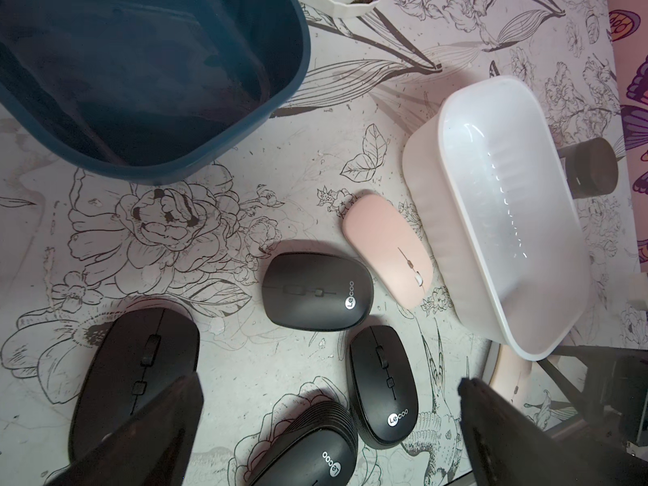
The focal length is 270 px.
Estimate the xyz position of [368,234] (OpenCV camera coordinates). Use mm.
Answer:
(40, -7, 244)

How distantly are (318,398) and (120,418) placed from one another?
137 millimetres

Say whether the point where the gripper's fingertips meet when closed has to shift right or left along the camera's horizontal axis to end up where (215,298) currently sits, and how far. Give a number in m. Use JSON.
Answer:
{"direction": "left", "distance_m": 0.084}

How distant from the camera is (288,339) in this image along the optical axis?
228 millimetres

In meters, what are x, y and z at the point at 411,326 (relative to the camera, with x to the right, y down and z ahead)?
(0.090, 0.079, 0.278)

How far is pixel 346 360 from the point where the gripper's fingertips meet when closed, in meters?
0.15

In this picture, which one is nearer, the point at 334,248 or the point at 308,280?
the point at 308,280

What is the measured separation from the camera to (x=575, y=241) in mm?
301

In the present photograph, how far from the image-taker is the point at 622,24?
51.5 centimetres

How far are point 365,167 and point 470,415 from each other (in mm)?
218

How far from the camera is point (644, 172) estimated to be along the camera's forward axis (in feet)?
1.63

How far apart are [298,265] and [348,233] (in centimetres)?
5.8

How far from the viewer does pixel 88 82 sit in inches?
7.33

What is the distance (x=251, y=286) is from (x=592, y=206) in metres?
0.55

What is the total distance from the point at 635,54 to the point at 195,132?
0.80 meters

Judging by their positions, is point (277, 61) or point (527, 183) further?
point (527, 183)

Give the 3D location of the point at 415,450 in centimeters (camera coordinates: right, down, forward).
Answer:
(9.0, 19.0, 26.8)

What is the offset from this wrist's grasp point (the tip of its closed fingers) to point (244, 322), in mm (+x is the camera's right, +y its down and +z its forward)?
(-65, 9, 119)

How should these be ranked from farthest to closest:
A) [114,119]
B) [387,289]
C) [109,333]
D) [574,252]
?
[574,252], [387,289], [114,119], [109,333]

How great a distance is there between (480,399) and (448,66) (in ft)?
1.18

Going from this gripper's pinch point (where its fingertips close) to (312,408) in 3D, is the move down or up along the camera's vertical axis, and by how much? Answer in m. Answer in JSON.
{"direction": "down", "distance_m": 0.074}

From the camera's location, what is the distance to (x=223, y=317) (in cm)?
21.0

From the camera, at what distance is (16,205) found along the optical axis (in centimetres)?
17.0

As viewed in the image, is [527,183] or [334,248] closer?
[334,248]

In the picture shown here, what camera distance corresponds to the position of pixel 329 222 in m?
0.25

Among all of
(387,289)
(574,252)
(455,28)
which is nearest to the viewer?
(387,289)

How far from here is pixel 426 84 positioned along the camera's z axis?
308 mm
